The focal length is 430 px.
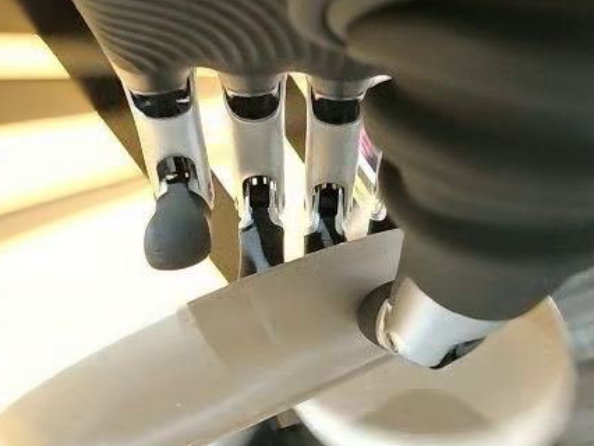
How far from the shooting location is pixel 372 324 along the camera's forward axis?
115 mm

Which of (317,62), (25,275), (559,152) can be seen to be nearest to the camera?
(559,152)

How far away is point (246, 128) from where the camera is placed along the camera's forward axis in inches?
6.11

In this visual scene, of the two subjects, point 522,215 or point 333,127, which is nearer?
point 522,215

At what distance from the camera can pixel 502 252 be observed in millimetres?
66

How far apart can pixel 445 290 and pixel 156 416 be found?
79 mm

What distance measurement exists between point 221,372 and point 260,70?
0.232 ft

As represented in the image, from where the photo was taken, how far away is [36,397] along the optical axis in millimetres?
109

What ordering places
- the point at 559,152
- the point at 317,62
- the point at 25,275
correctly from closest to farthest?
1. the point at 559,152
2. the point at 317,62
3. the point at 25,275

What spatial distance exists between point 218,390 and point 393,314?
0.159 feet

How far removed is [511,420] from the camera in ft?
0.513

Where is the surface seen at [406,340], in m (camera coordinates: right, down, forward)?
(0.026, 0.029, 0.103)

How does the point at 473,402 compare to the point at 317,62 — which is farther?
the point at 473,402

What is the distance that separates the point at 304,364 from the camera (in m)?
0.112

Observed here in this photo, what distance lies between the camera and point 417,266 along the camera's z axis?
8.2 centimetres

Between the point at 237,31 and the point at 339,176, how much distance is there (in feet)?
0.304

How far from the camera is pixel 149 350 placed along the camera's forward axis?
10.8cm

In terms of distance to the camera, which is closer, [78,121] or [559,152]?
[559,152]

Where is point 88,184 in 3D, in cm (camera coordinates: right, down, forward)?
(-8.0, -1.4, 16.8)

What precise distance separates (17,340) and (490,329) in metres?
0.148

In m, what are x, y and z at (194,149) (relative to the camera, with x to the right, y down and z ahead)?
(-0.030, -0.021, 0.130)

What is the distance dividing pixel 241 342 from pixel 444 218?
62mm

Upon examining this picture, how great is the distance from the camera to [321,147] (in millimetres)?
159
